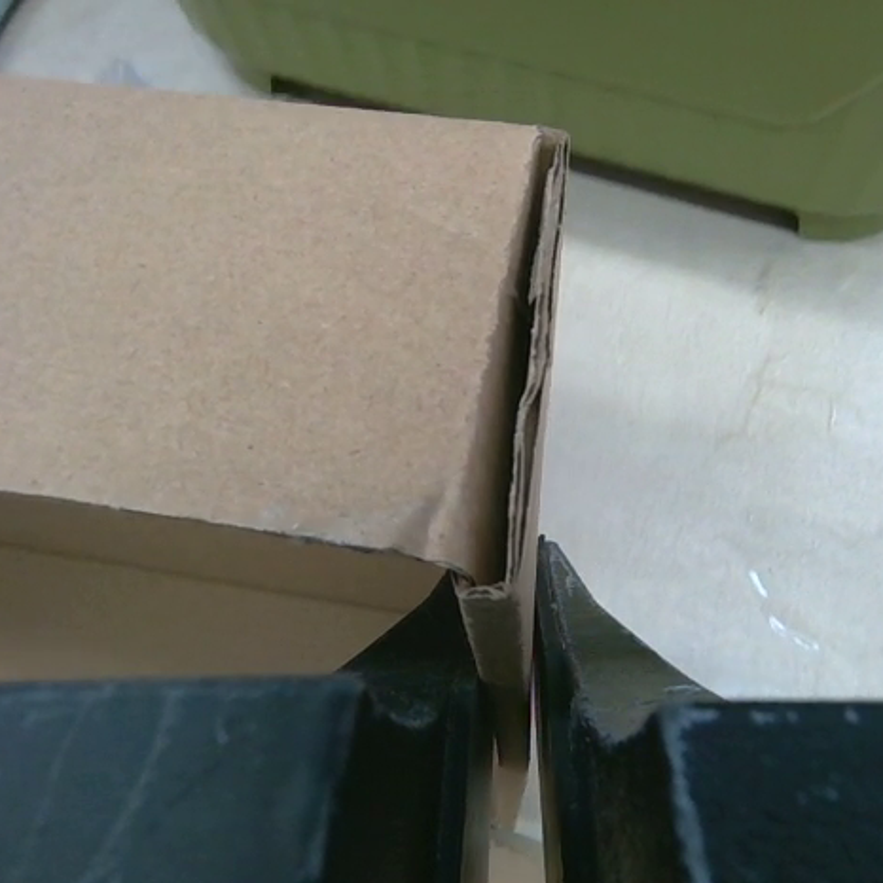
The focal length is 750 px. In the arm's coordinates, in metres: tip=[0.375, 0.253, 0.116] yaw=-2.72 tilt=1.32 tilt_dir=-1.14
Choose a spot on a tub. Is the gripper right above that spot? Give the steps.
Tub: at (658, 95)
Going straight down, the gripper lands at: (513, 555)
Offset right in the picture: about 0.045 m
Offset up in the picture: about 0.168 m
Picture right, in the arm's axes = (cos(yaw), sin(yaw)) = (cos(-2.72), sin(-2.72)) = (-0.912, -0.409)
Picture up, in the arm's axes = (-sin(yaw), cos(yaw)) = (0.409, -0.912)
Move = offset right * picture right + offset up * picture up = 0.045 * (-0.912, -0.409) + 0.168 * (0.409, -0.912) = (0.028, -0.172) m
Target = tip + move = (0.375, 0.253) + (0.028, -0.172) = (0.403, 0.081) m
Length of the move = sqrt(0.028^2 + (-0.172)^2) = 0.174 m
Lined up (within 0.02 m)? 0.174 >= 0.02, so no
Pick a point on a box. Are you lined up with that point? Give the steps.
Box: at (222, 304)
Going straight down, the gripper lands at: (513, 555)
Offset right in the picture: about -0.025 m
Offset up in the picture: about 0.001 m
Picture right, in the arm's axes = (cos(yaw), sin(yaw)) = (cos(-2.72), sin(-2.72)) = (-0.912, -0.409)
Picture up, in the arm's axes = (-sin(yaw), cos(yaw)) = (0.409, -0.912)
Move = offset right * picture right + offset up * picture up = -0.025 * (-0.912, -0.409) + 0.001 * (0.409, -0.912) = (0.023, 0.009) m
Target = tip + move = (0.375, 0.253) + (0.023, 0.009) = (0.398, 0.262) m
Length of the move = sqrt(0.023^2 + 0.009^2) = 0.025 m
Lined up (within 0.02 m)? 0.025 >= 0.02, so no
